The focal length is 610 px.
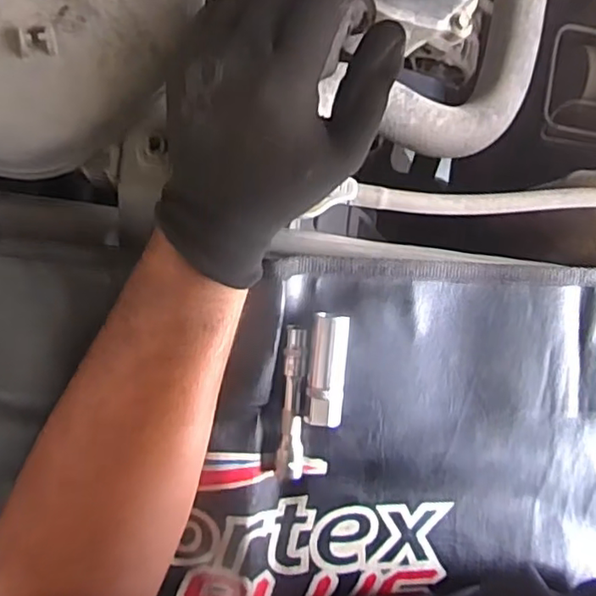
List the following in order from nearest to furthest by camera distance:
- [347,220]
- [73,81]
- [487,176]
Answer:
[73,81], [347,220], [487,176]

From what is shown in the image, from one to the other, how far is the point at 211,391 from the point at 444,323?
6.07 inches

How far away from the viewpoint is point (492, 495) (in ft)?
1.334

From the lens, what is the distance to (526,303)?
1.277ft

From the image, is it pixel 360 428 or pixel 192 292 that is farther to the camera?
pixel 360 428

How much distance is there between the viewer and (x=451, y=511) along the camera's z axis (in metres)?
0.408

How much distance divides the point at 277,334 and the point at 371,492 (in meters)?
0.125

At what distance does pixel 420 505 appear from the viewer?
405mm

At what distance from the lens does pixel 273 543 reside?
392 millimetres

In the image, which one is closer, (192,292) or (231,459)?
(192,292)

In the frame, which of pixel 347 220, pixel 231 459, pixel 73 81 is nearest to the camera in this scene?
pixel 73 81

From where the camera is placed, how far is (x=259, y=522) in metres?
0.385

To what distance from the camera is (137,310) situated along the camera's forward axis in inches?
12.18

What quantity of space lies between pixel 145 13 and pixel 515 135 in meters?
0.706

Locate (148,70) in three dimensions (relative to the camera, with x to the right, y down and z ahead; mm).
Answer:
(-76, -116, 309)

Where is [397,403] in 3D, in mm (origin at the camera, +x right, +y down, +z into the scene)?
(63, 67, 388)

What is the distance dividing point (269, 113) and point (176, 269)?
3.64 inches

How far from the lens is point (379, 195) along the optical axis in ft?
1.253

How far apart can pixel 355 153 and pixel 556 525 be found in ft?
0.964

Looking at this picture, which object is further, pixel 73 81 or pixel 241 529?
pixel 241 529

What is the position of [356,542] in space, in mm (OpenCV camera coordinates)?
(38, 158, 397)

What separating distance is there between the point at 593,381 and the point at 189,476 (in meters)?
0.260

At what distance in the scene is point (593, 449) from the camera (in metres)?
0.402
